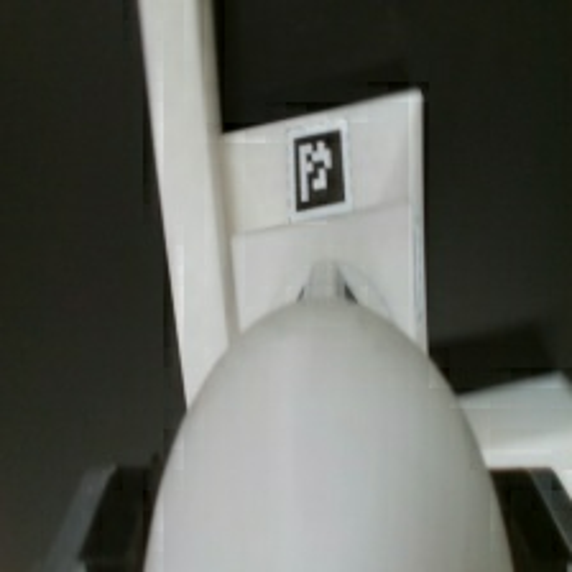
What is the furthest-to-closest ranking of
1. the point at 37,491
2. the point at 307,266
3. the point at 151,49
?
the point at 37,491 > the point at 151,49 > the point at 307,266

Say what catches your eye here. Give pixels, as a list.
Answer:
- bulb (320,422)

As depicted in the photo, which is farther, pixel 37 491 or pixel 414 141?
pixel 37 491

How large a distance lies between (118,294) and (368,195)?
12.0cm

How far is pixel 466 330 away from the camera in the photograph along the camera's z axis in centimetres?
19.2

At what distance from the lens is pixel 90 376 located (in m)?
0.201

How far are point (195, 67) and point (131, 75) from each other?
0.148 ft

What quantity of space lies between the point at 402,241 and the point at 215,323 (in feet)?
0.259

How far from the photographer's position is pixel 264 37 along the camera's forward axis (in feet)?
0.573

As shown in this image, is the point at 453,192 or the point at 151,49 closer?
the point at 151,49

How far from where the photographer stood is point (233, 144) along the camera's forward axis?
0.578 feet

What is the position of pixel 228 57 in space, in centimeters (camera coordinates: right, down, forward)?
(-2.7, -5.5, 17.6)

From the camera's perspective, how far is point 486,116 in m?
0.177

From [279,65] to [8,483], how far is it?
185mm

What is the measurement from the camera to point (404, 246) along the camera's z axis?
124mm

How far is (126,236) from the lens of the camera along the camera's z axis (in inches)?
7.46

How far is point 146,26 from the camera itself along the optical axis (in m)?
0.146

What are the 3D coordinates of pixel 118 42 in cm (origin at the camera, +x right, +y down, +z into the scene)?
(-7.5, -5.9, 17.6)
